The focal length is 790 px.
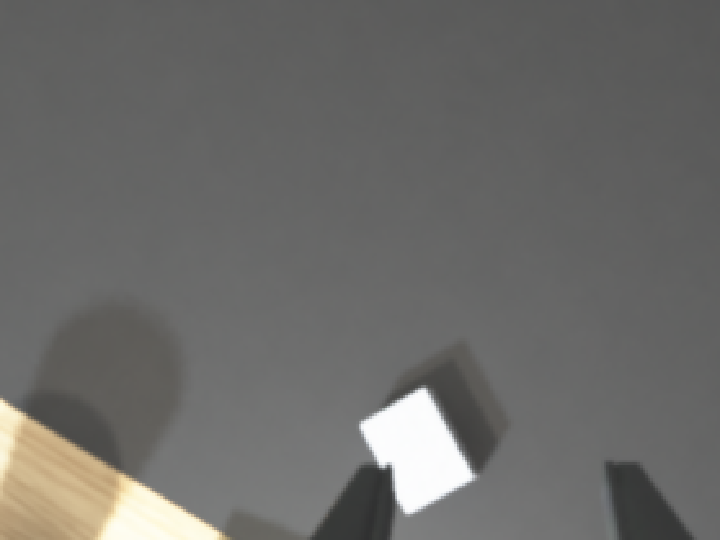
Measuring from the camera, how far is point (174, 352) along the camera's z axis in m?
0.41

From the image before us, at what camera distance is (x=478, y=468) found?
13.70 inches

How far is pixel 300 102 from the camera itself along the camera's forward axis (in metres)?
0.41

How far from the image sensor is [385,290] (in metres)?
0.38

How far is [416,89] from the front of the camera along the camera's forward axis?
397mm

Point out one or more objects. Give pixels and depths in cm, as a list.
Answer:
- block [419, 448]: 34.0 cm

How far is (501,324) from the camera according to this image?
1.179 ft

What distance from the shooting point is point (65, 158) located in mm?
446
